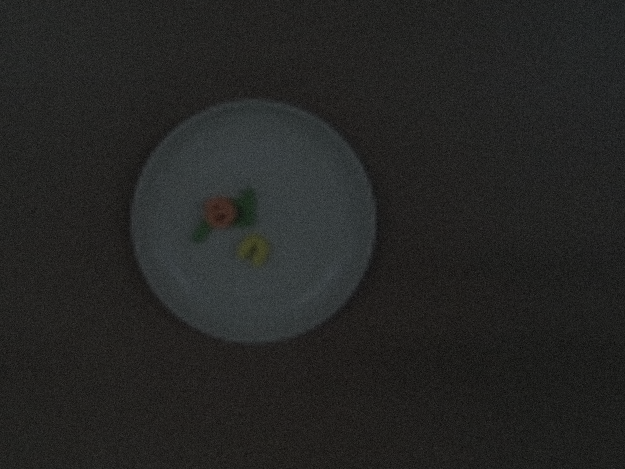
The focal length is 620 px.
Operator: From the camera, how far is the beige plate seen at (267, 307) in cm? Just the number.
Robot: 53.5
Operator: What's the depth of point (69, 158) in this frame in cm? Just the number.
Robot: 50.4
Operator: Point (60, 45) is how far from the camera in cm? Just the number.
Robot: 48.8
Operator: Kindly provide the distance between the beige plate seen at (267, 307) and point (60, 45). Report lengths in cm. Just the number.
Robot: 27.3
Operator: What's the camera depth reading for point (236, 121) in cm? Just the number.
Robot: 49.8
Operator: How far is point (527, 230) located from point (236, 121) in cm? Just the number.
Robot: 26.3
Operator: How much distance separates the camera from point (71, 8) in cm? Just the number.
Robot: 48.4
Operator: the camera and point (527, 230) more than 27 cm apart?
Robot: yep
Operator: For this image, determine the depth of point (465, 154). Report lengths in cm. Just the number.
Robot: 53.2
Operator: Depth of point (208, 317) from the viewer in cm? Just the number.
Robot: 52.4
